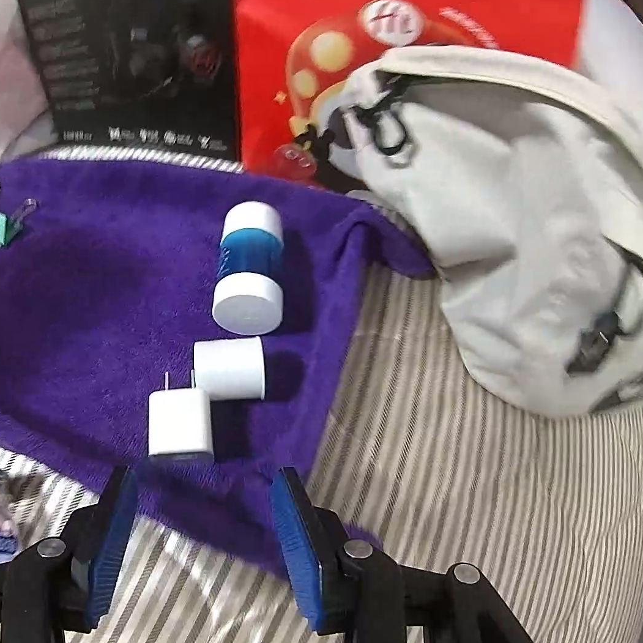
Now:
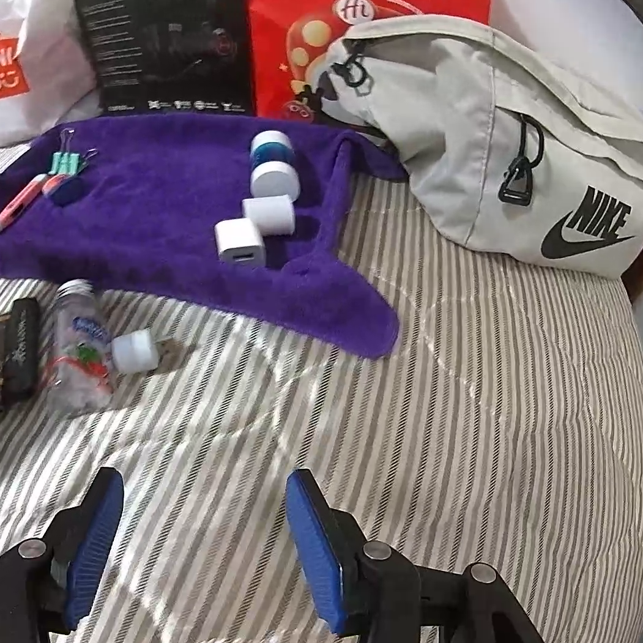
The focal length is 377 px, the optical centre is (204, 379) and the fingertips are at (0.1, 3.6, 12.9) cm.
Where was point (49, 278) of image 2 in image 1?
out of view
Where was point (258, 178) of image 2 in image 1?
[223, 302]
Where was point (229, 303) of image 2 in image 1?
[161, 512]
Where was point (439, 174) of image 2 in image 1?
[490, 307]
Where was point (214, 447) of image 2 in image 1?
out of view
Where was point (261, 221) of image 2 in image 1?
[216, 389]
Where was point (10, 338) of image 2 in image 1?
out of view
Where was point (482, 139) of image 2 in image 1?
[567, 280]
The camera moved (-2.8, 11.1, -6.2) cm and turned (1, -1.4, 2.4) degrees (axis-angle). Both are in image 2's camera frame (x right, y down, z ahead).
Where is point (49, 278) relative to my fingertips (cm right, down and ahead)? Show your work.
Same point in image 1: out of view, so can't triangulate
Depth by eye ~ 25.7 cm
Right of the camera ~ -11.6 cm
Down from the camera ~ -7.6 cm
From the fingertips = (right, down, depth) - fingertips = (-11.6, -7.6, 25.7) - (0.1, 3.6, 12.9) = (-11.7, -11.2, 12.8) cm
Between the fingers? no
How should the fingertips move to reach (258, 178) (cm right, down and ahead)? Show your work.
Same point in image 1: (223, 302)
Lens distortion: too large to triangulate
Depth by eye ~ 24.5 cm
Right of the camera ~ 3.9 cm
Down from the camera ~ -14.6 cm
From the fingertips = (right, down, depth) - fingertips = (3.9, -14.6, 24.5) - (0.1, 3.6, 12.9) = (3.8, -18.2, 11.6) cm
Between the fingers? no
